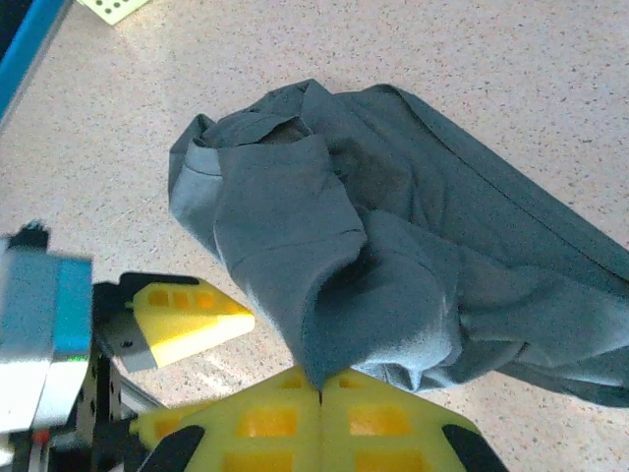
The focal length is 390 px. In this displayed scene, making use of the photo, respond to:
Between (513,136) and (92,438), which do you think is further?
(513,136)

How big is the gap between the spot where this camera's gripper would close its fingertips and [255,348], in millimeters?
317

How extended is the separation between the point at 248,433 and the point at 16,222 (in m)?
0.596

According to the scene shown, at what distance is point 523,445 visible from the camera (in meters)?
0.318

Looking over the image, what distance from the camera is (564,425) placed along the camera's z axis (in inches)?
12.36

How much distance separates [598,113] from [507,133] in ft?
0.259

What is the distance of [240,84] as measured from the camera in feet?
1.520

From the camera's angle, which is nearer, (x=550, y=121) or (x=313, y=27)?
(x=550, y=121)

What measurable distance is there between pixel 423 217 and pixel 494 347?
4.99 inches

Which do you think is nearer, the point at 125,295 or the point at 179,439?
the point at 179,439

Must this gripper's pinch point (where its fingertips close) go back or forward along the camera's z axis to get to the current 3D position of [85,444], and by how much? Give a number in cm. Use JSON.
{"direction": "forward", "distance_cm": 5.1}

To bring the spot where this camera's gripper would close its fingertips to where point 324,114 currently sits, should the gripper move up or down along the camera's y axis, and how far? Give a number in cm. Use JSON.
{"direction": "up", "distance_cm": 15.6}

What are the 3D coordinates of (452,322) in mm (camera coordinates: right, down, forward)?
(116, 70, 326)

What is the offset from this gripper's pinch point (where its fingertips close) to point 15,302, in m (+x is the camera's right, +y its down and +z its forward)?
(-0.084, -0.017, 0.012)

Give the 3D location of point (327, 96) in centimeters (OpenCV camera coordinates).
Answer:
(1.2, -14.0, 37.6)

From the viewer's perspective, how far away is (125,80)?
513 millimetres

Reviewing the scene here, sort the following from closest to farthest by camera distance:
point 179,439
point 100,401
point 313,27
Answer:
point 179,439 < point 100,401 < point 313,27

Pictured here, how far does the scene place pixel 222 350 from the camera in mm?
403

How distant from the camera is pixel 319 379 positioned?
79 mm

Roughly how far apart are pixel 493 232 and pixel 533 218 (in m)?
0.037

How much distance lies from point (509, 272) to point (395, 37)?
11.02 inches

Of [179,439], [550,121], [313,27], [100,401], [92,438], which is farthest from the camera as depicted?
[313,27]

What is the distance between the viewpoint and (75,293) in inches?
4.51

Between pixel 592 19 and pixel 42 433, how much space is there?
1.705 ft

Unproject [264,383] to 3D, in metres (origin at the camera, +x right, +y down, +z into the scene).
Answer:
(-0.011, 0.030, 0.079)

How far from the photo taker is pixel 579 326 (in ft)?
0.935

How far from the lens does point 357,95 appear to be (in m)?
0.401
